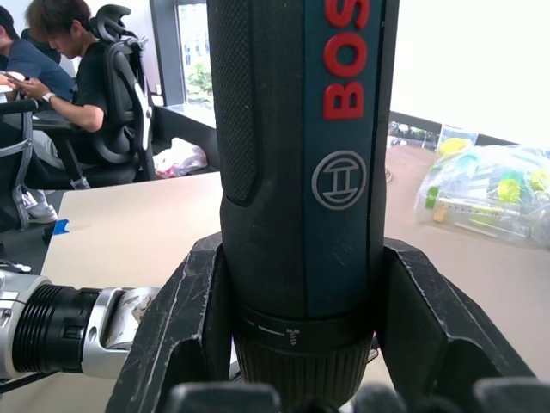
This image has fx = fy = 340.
camera to the barrel at (302, 173) distance pls
[inches] Just the number.
2.4
Could you estimate how far the spot at pixel (335, 170) is from the camera in inches? Just the number.
2.5
From the camera's viewpoint, is the spot at pixel (491, 342) closer in than the spot at pixel (118, 320)? Return a boolean.
true
quick check: the spot at pixel (503, 255) or the spot at pixel (264, 344) closer to cam?
spot at pixel (264, 344)
how far away is the spot at pixel (247, 260) from the camera in this shot
[inches] Just the number.
2.8
Give the depth of the spot at pixel (282, 161) relative to the camera. [inches] Just the number.
2.4
